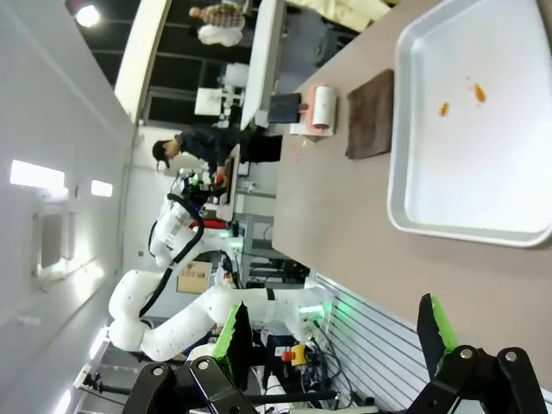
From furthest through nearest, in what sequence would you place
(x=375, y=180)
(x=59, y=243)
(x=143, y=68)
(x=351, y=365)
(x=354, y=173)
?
(x=143, y=68), (x=59, y=243), (x=351, y=365), (x=354, y=173), (x=375, y=180)

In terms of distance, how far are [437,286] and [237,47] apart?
658.2 centimetres

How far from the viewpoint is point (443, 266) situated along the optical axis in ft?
1.247

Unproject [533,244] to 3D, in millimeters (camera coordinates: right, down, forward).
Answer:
(255, 27, 229)

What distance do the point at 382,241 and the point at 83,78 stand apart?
3660mm

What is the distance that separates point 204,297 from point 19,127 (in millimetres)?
2129

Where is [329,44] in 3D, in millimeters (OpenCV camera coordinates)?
(440, -1314, 2129)

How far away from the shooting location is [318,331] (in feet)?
3.174

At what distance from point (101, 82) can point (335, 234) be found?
4.122 metres

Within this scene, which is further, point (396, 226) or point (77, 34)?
point (77, 34)

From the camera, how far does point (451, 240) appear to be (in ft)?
1.222

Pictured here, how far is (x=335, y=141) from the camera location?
754 millimetres

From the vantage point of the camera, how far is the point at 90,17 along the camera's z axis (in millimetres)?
3612

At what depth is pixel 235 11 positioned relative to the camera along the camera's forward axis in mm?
4479

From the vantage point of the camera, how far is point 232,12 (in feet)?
14.663

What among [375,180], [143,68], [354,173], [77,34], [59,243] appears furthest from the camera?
[143,68]

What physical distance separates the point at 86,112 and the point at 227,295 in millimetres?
3442

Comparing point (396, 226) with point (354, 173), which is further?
point (354, 173)

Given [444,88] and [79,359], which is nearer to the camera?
[444,88]

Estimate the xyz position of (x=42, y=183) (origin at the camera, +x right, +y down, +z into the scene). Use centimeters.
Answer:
(-209.3, -30.6, 233.7)

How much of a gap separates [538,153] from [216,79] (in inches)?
257.50

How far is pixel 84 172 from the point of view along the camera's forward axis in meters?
3.439

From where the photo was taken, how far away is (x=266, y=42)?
6.232ft
